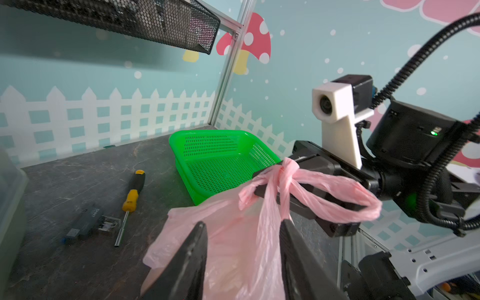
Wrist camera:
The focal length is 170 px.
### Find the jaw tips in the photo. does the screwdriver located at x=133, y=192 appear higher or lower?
higher

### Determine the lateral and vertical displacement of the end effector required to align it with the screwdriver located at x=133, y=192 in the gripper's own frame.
left by 0.257 m; down by 0.184 m

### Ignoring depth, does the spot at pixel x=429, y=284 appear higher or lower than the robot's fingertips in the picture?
lower

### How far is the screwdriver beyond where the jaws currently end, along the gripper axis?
0.245 m

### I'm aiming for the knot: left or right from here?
right

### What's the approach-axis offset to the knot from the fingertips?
0.073 m

